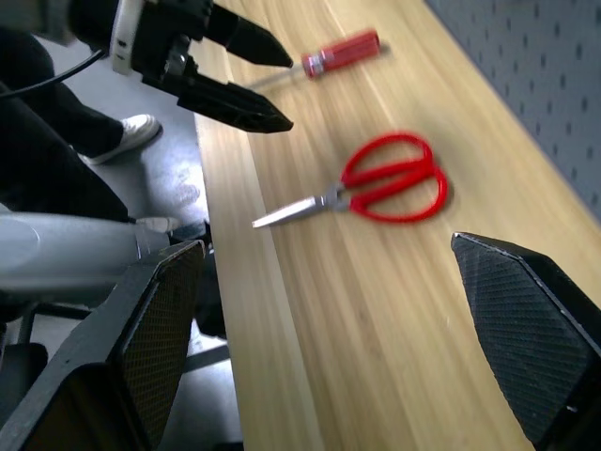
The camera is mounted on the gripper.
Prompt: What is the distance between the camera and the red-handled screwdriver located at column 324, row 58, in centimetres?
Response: I'd say 39.7 cm.

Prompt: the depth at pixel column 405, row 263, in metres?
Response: Estimated at 0.286 m.

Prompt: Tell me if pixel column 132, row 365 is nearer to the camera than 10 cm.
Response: Yes.

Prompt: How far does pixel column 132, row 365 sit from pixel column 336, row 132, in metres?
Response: I'd say 0.327 m.

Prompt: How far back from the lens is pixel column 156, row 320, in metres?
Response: That's 0.070 m.

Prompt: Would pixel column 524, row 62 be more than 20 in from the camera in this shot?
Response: No.

